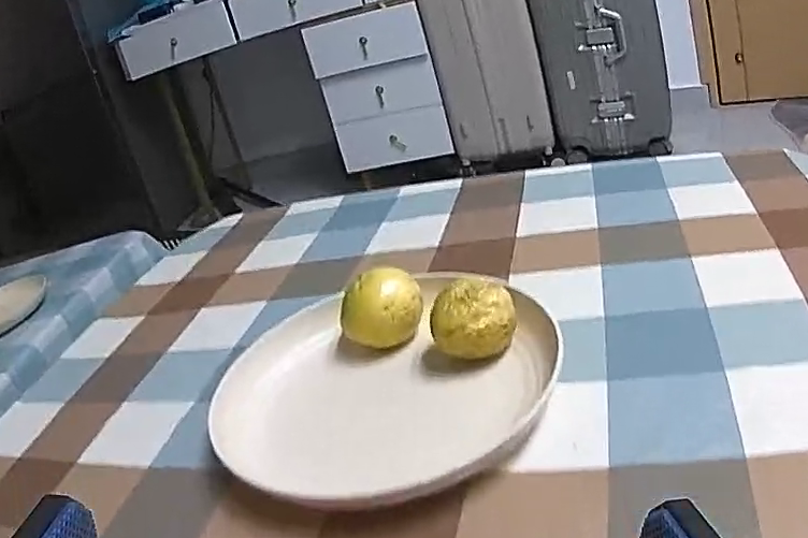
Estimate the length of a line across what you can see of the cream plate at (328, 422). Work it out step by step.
Physical span: about 16.3 cm
Edge pixels: (209, 409), (549, 393)
Span in pixels = sqrt((549 - 209)^2 + (409 - 393)^2) = 340 px
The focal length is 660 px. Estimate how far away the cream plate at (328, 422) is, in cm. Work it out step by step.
Depth = focal length * physical span / span in pixels = 660 * 16.3 / 340 = 31.6 cm
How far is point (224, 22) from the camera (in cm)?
162.3
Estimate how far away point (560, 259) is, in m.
0.400
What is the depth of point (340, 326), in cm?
38.1
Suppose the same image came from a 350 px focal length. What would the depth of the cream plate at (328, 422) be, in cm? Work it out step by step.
Depth = focal length * physical span / span in pixels = 350 * 16.3 / 340 = 16.8 cm
